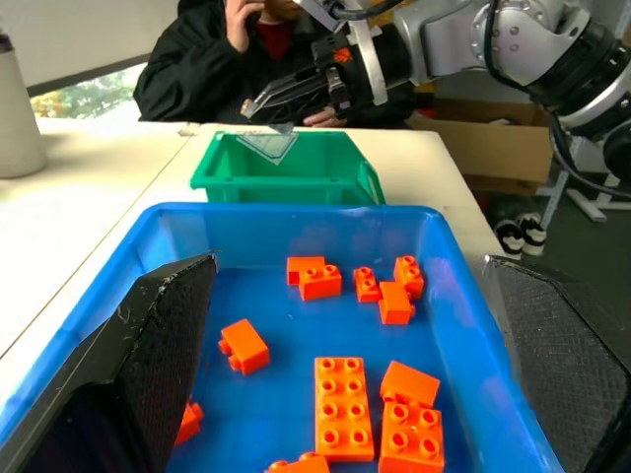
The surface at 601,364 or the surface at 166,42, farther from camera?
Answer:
surface at 166,42
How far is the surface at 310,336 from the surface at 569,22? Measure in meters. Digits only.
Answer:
0.289
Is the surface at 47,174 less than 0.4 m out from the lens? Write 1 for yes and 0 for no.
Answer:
0
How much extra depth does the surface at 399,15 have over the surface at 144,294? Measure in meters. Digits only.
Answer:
0.224
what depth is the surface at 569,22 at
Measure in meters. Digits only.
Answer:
0.271
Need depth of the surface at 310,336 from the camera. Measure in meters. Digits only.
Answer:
0.271
